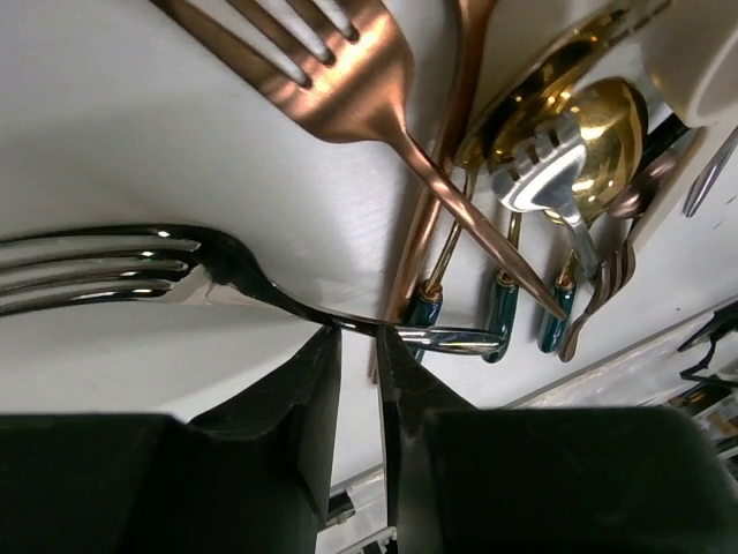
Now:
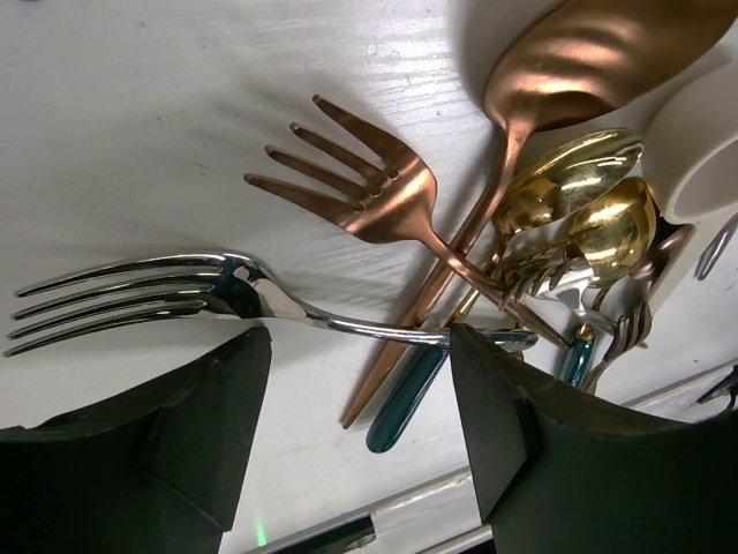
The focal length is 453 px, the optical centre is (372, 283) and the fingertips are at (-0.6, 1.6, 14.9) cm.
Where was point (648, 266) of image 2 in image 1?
[633, 198]
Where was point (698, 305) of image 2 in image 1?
[682, 246]
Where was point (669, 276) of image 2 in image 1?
[660, 208]
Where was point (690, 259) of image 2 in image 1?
[682, 188]
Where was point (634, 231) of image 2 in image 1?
[615, 156]
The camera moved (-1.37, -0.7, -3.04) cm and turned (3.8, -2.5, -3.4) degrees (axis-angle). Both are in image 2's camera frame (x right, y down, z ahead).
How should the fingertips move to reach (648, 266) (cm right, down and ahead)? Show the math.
In image 1: (633, 198)
Lens distortion: small
With the camera's turn undone = (633, 198) rotated by (-3.8, 2.5, 3.4) degrees = (661, 243)
Disparity in y = 243 − 266 = -23 px
Pixels from centre = 243 − 283 = -40 px
Depth = (focal length × move down − pixels from centre × move ahead) ÷ disparity = (453 × (-0.7) − (-40) × (-3.04)) ÷ (-23) = (-317.1 − 121.6) ÷ (-23) = -438.7 ÷ (-23) = 19.1 cm
Right of the camera ≈ 11.8 cm
Down from the camera ≈ -0.7 cm
From the fingertips = (right, down, depth) − fingertips = (11.8, -0.7, 19.1) − (-0.6, 1.6, 14.9) = (12.4, -2.3, 4.2) cm
If I closed now, would that point be between the fingertips? no
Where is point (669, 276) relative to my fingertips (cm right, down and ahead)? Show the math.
In image 1: (660, 208)
Lens distortion: small
With the camera's turn undone = (660, 208) rotated by (-3.8, 2.5, 3.4) degrees = (689, 255)
Disparity in y = 255 − 276 = -21 px
Pixels from centre = 255 − 283 = -28 px
Depth = (focal length × move down − pixels from centre × move ahead) ÷ disparity = (453 × (-0.7) − (-28) × (-3.04)) ÷ (-21) = (-317.1 − 85.12) ÷ (-21) = -402.22 ÷ (-21) = 19.2 cm
Right of the camera ≈ 12.8 cm
Down from the camera ≈ -0.3 cm
From the fingertips = (right, down, depth) − fingertips = (12.8, -0.3, 19.2) − (-0.6, 1.6, 14.9) = (13.4, -1.9, 4.3) cm
If I closed now, would that point be between the fingertips? no
